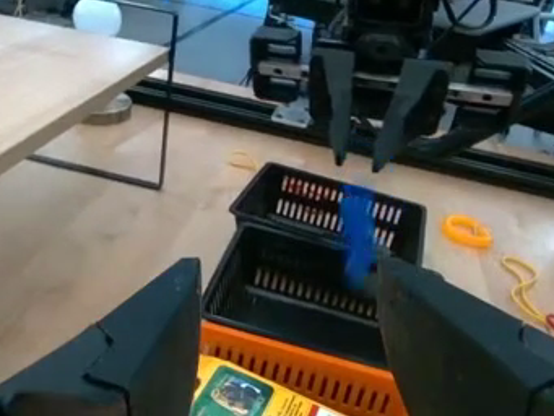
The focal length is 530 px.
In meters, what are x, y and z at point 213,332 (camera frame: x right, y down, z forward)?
(-0.037, 0.070, 0.301)

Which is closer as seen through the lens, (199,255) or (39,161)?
(199,255)

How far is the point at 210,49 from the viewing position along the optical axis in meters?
3.80

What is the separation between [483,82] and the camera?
348 millimetres

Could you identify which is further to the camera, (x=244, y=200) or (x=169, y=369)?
(x=244, y=200)

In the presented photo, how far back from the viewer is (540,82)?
941 millimetres

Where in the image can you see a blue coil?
[361, 231]

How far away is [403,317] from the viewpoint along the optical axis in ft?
0.31

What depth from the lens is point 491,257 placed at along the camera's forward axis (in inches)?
21.42

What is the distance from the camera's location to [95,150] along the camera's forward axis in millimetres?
598

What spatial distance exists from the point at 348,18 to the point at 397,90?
68 millimetres

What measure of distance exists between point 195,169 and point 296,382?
0.34 metres

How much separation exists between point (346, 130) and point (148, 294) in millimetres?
252

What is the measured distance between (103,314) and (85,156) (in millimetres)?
260

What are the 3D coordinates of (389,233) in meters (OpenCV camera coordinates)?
(0.103, 0.023, 0.501)

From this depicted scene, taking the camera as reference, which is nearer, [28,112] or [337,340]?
[28,112]

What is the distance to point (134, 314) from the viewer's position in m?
0.08

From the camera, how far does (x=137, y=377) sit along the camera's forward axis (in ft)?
0.21
